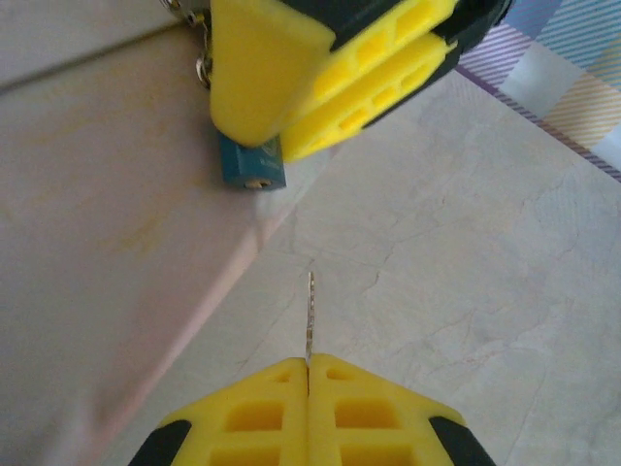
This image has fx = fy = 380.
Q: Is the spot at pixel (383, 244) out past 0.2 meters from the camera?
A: yes
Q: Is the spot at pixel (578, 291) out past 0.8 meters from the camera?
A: no
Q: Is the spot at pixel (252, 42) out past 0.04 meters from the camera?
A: yes
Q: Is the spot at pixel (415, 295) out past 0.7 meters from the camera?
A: no
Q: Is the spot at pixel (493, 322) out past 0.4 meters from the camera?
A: no
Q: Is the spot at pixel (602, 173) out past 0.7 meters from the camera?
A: no
